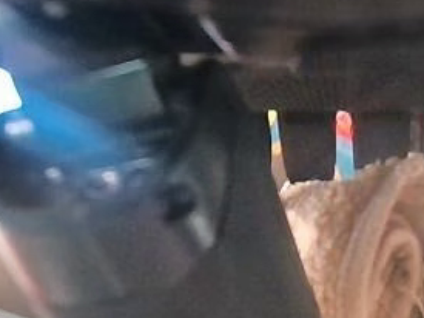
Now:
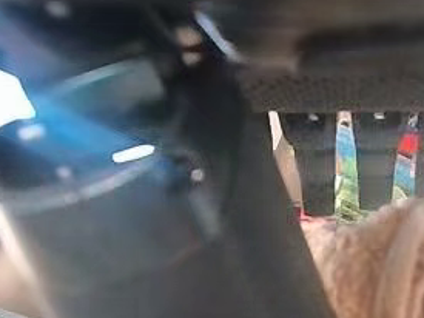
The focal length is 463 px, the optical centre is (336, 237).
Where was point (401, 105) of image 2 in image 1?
on the gripper
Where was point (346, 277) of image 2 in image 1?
moved
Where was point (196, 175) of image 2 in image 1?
moved
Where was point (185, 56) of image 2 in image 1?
on the gripper
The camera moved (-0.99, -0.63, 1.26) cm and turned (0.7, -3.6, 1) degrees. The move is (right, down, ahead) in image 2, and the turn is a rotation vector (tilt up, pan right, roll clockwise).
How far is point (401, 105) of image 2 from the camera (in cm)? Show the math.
Same point in image 1: it moves with the camera, so can't triangulate
Depth ≈ 6.8 cm
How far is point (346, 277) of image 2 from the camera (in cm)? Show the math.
Same point in image 1: it moved, so can't triangulate
Depth ≈ 8.4 cm
